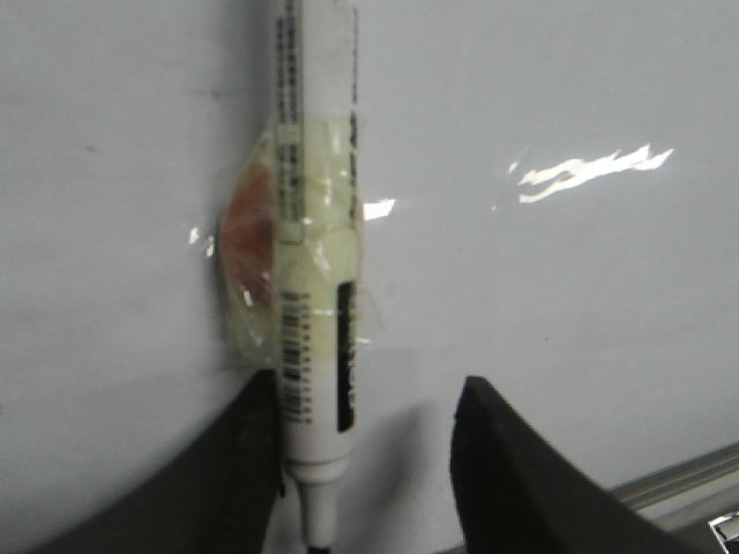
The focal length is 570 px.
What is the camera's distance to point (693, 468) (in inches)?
6.62

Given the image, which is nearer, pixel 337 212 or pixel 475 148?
pixel 337 212

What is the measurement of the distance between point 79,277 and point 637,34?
0.14 meters

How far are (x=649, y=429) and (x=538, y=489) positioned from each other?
4.07 inches

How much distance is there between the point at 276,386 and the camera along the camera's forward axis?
0.10 meters

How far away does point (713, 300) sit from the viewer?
0.533 ft

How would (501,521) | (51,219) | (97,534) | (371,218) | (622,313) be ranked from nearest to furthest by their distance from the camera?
(97,534)
(501,521)
(51,219)
(371,218)
(622,313)

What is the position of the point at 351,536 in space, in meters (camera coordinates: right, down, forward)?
(-0.004, 0.065, 0.132)

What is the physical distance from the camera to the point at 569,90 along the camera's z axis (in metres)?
0.14

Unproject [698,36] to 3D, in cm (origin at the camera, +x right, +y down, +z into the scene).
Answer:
(8.5, -5.7, 15.0)

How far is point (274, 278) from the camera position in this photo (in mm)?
105

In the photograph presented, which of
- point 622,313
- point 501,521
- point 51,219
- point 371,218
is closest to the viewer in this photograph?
point 501,521

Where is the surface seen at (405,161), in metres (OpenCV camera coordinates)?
(0.008, -0.021, 0.126)

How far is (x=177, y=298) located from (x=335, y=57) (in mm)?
56

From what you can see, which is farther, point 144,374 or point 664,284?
point 664,284

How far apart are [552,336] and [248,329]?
78 mm

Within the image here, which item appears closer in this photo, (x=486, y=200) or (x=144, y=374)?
(x=144, y=374)

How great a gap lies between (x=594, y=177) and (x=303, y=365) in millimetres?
89

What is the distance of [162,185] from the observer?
110mm

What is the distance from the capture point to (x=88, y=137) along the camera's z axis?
10.5 cm

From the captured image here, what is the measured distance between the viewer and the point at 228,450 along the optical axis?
0.08 m

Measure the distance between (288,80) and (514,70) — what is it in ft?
0.20

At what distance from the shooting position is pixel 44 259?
4.14 inches
